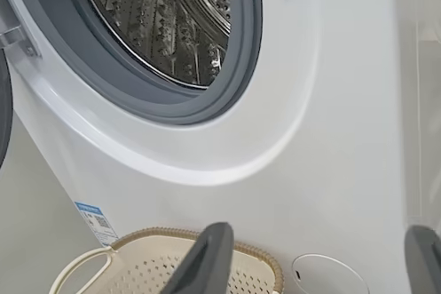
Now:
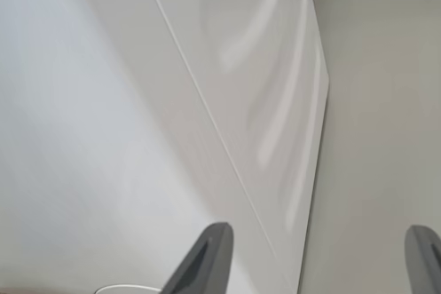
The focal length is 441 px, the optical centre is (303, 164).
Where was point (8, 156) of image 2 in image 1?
[308, 157]
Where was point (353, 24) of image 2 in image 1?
out of view
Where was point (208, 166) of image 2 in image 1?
[414, 189]
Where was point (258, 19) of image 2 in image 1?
out of view
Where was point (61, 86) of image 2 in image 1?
[365, 128]
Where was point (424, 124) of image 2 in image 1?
out of view
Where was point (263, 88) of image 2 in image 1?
out of view
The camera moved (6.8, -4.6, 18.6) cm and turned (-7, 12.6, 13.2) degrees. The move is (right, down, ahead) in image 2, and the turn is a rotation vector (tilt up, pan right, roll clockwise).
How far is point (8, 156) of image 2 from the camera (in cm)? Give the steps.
Match in image 1: (308, 157)
Lens distortion: small
Corrected for the turn = (308, 157) rotated by (7, -12.6, -13.2) degrees = (202, 113)
Parallax in x = 202 − 8 = 194 px
Pixels from centre = 202 − 303 = -101 px
Depth = (focal length × move right − pixels from centre × move ahead) ÷ parallax = (441 × 6.8 − (-101) × 18.6) ÷ 194 = (2998.8 − (-1878.6)) ÷ 194 = 4877.4 ÷ 194 = 25.1 cm
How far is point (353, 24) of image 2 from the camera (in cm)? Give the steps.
Match in image 1: out of view, so can't triangulate
Depth by eye ≈ 81.6 cm
